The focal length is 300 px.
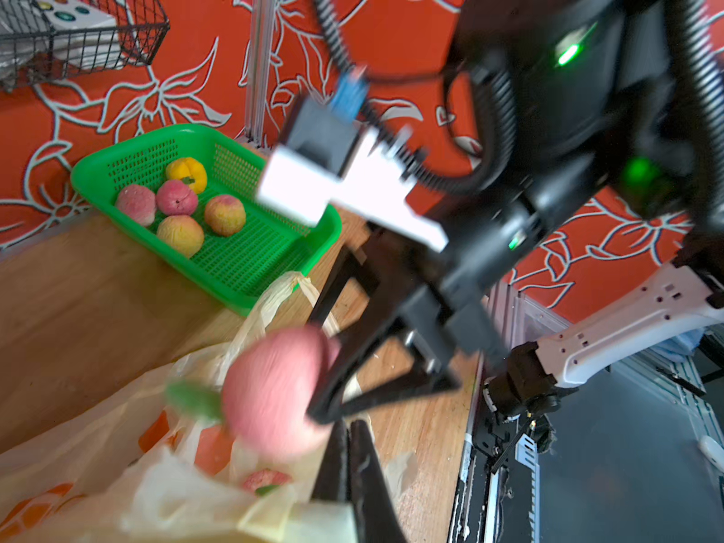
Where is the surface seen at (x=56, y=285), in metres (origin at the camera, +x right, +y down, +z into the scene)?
(-0.434, 0.018, 0.414)

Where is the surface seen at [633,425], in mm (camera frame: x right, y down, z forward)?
(540, 287, 638)

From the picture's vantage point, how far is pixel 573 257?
684mm

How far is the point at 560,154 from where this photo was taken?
152mm

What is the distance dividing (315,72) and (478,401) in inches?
28.16

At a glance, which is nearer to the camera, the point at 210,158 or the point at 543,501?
the point at 543,501

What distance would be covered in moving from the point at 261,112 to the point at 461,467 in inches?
33.21

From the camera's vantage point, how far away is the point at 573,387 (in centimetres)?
44.0

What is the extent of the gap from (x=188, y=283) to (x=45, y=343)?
0.178 metres

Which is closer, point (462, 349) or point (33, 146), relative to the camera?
point (462, 349)

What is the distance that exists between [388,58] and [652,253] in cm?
63.1

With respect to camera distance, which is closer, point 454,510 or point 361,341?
point 361,341

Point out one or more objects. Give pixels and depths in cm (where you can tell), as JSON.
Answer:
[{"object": "peach", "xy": [276, 395]}, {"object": "green basket", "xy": [98, 164], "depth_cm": 44.6}]

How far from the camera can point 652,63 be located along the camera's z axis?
0.120 meters

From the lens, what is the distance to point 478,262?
6.36 inches

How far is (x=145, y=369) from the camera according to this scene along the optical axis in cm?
39.6

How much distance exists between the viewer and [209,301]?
1.579 feet

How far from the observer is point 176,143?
0.559 m
